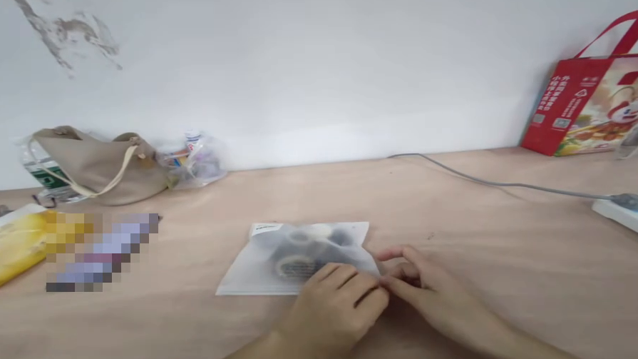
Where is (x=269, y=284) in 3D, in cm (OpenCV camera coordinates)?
(-5.9, 16.2, 29.2)

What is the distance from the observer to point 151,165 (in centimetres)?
50.8

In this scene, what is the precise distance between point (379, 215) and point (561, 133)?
0.51 m

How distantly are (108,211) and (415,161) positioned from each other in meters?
0.72

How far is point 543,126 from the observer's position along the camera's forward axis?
0.53 meters

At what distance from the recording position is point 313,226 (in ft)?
1.17

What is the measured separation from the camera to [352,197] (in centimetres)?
46.5

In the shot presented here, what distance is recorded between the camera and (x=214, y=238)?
0.40m

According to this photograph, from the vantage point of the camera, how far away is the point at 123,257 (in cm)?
35.0

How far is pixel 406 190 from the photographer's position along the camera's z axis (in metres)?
0.47

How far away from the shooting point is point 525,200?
419 mm

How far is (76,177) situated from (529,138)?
3.484ft

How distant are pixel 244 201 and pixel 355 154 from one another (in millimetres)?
340

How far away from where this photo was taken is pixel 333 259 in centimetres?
30.3

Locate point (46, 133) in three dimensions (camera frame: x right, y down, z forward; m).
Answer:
(-0.595, -0.134, 0.467)

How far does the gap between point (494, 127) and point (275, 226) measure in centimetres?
66.4

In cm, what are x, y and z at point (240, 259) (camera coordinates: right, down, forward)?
(-10.6, 13.8, 32.2)
